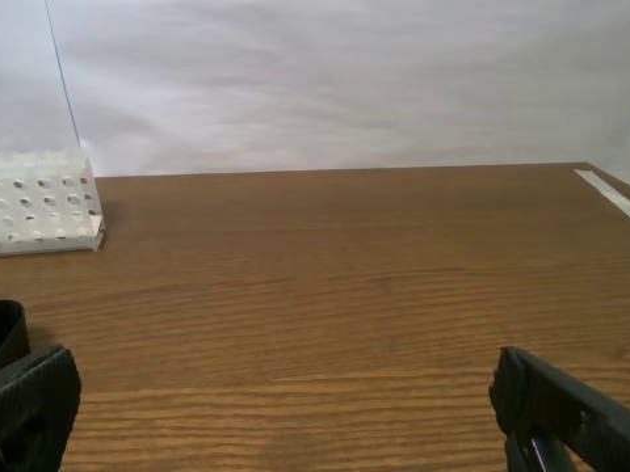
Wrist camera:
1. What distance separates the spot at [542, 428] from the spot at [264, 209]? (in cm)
In the real scene, the spot at [542, 428] and the spot at [264, 209] are separated by 46.7 centimetres, point to point.
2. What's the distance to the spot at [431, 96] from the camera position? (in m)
From where the picture was taken, the spot at [431, 96] is about 0.609 metres away.
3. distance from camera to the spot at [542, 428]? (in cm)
The spot at [542, 428] is at a depth of 7.9 centimetres.
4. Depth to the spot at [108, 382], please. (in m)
The range from the camera to the spot at [108, 382] is 0.295 metres.
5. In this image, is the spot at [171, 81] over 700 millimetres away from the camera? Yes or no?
No.
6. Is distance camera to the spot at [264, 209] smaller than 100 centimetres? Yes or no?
Yes.
